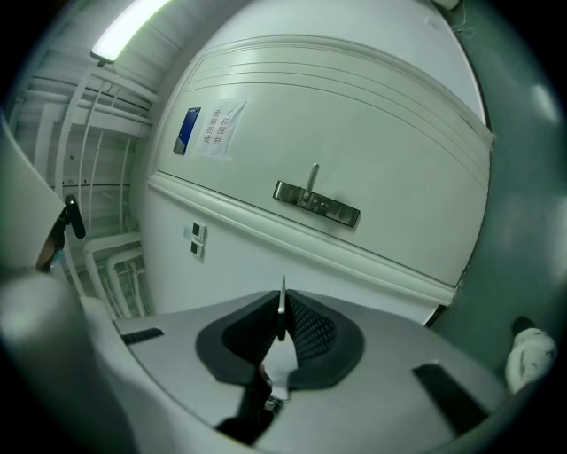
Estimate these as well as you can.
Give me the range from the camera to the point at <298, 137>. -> 46.0 cm
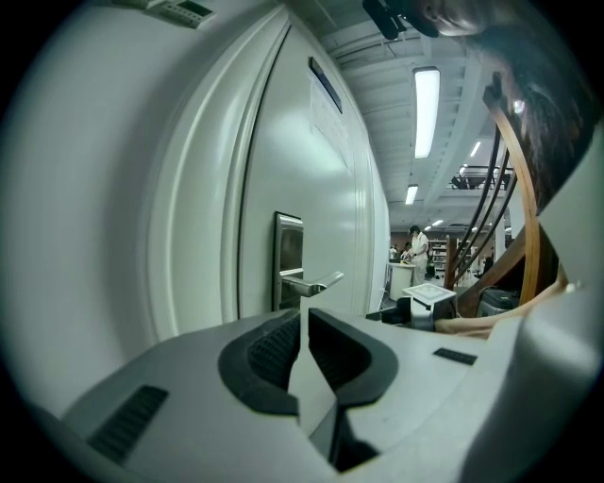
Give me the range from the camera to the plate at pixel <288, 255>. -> 24.7 cm
